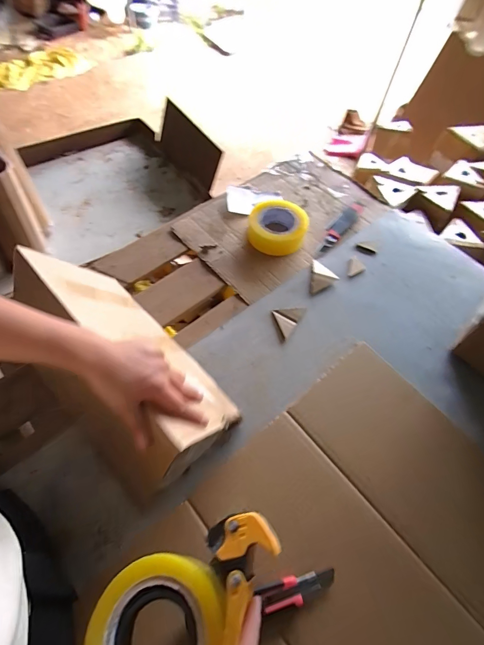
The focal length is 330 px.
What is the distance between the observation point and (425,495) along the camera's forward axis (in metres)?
0.51

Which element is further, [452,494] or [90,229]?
[90,229]

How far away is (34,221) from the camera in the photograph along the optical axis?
0.96m

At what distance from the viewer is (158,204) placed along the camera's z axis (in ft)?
4.05

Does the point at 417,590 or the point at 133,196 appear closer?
the point at 417,590

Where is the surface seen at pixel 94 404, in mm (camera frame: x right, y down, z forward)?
(-241, 134, 546)

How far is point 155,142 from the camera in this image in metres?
1.38

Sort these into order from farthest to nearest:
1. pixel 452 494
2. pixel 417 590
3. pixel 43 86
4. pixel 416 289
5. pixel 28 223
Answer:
pixel 43 86
pixel 28 223
pixel 416 289
pixel 452 494
pixel 417 590

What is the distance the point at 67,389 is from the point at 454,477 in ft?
2.07

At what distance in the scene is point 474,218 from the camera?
4.486 feet

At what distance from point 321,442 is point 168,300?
0.37 metres

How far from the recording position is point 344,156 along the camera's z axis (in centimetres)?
200.3

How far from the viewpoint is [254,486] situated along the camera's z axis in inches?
19.40

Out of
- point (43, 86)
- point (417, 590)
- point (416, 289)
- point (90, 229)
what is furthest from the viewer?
point (43, 86)

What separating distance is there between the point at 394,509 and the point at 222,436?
10.80 inches

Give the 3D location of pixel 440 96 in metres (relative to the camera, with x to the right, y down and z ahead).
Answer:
(0.884, -1.005, 1.489)

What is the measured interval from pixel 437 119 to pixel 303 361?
1605mm

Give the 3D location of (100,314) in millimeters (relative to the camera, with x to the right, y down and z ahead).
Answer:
(-220, -12, 520)

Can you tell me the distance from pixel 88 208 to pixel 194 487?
3.481 ft

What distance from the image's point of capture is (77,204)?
1.20m

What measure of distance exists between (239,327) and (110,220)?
0.81 meters

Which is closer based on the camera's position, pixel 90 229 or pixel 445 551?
pixel 445 551

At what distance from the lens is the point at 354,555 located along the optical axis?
17.81 inches
